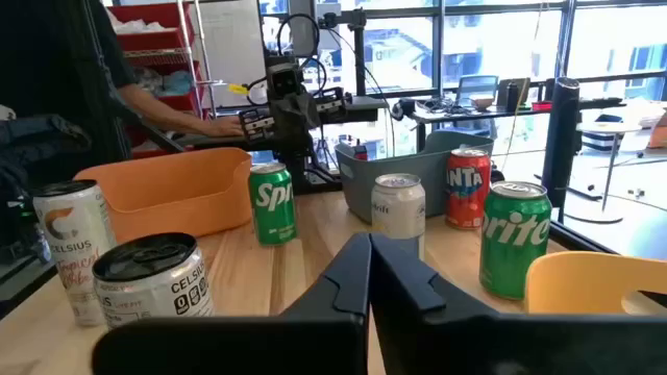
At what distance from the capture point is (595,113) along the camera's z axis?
2.591 m

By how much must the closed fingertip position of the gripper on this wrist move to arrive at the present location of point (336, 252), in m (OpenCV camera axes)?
(-0.017, 0.078, 0.396)

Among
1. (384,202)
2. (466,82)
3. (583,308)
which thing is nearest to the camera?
(583,308)

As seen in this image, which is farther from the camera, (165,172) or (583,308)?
(165,172)

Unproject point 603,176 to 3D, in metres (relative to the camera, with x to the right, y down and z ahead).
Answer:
(2.435, -0.104, 3.098)

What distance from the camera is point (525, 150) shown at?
12.103ft

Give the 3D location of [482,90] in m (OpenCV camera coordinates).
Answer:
(1.432, -0.990, 3.413)

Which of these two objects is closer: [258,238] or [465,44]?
[258,238]

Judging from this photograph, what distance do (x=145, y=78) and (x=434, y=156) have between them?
2410 millimetres

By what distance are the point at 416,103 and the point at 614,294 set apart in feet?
9.096

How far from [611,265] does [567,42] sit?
4310mm

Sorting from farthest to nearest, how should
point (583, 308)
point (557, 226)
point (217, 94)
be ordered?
1. point (217, 94)
2. point (557, 226)
3. point (583, 308)

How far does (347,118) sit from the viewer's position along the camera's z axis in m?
1.228

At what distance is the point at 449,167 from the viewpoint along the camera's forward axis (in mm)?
531

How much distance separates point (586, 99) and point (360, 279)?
313.1cm

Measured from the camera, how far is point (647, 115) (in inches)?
147.61

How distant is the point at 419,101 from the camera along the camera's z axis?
2.890m

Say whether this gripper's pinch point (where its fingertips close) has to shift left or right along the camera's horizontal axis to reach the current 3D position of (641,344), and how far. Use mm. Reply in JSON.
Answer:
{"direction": "right", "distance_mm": 20}

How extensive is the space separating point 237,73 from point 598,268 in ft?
9.828

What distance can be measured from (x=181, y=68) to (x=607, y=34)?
4.308 metres

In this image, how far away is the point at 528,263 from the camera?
347mm

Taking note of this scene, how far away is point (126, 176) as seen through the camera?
629 mm

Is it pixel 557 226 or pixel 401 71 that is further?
pixel 401 71

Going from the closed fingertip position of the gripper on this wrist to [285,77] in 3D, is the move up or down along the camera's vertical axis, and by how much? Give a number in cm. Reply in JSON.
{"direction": "up", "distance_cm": 20.9}

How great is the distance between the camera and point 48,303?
1.382ft

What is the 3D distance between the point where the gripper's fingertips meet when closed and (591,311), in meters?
0.213

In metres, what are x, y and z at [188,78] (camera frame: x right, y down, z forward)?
(-1.061, -0.760, 2.341)
